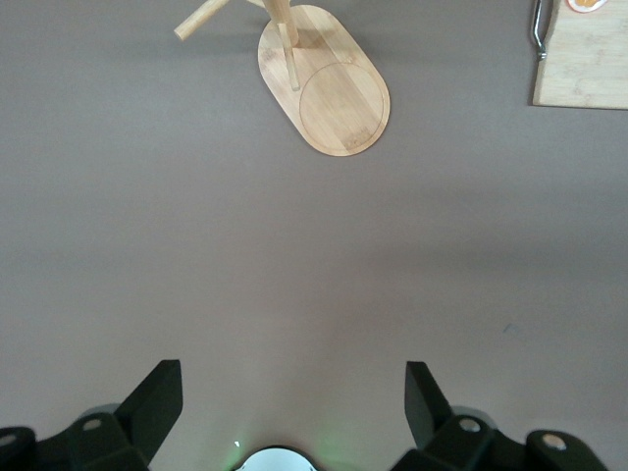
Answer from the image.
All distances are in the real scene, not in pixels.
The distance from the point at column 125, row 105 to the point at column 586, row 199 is 27.8 inches.
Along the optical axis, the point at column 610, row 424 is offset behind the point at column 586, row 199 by 3.7 inches.
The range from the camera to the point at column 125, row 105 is 21.9 inches.
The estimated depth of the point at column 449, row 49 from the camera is 20.8 inches.
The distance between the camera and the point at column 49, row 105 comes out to 22.0 inches.
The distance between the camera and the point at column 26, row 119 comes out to 22.2 inches.
